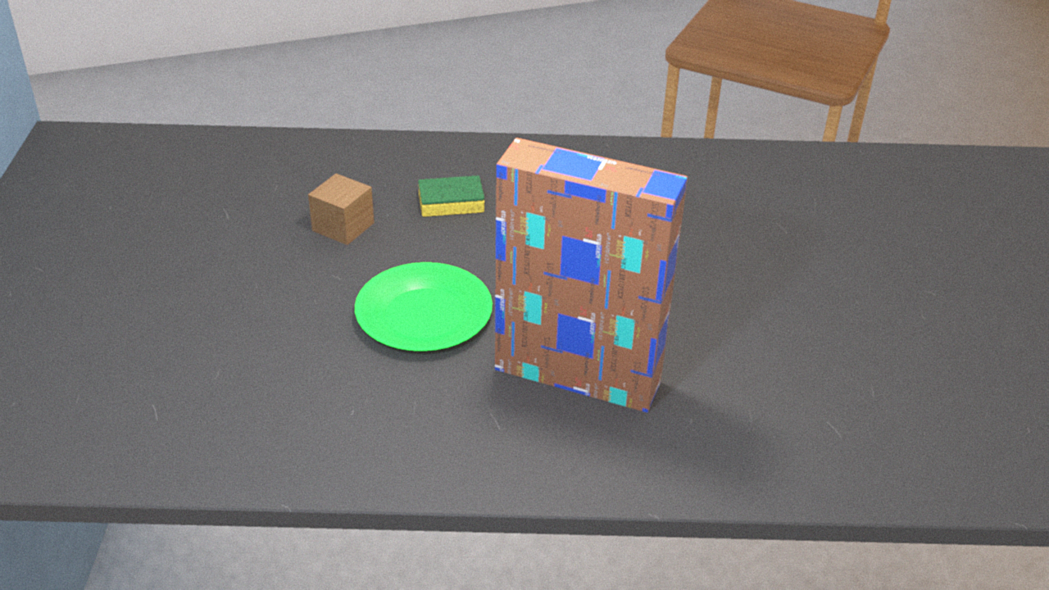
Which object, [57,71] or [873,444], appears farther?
[57,71]

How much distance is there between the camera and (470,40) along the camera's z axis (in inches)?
145.78

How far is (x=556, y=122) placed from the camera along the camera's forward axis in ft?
10.943

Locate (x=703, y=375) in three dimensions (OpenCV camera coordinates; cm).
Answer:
(21.5, 9.7, 142.0)

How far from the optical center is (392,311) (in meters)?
1.493

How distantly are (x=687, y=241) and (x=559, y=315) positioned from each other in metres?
0.365

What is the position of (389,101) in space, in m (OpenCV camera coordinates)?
(-0.389, -0.559, 3.406)

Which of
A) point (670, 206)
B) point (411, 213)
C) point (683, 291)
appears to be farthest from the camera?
point (411, 213)

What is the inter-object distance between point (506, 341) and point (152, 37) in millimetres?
2541

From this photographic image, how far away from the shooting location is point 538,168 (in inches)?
48.31

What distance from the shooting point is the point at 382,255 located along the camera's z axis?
5.213ft

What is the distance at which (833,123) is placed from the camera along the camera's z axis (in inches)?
102.86

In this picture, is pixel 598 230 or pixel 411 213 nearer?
pixel 598 230

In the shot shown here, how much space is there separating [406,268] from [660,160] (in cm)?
46.4

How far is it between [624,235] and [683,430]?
260mm

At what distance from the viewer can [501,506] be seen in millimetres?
1257

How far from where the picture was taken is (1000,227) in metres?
1.669
